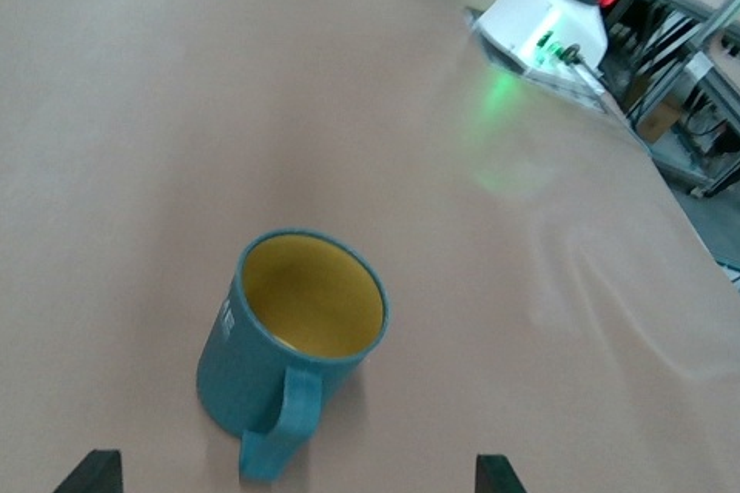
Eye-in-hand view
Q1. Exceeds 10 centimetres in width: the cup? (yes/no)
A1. No.

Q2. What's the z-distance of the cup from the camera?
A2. I'd say 33.4 centimetres.

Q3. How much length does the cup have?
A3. Maybe 11.7 centimetres.

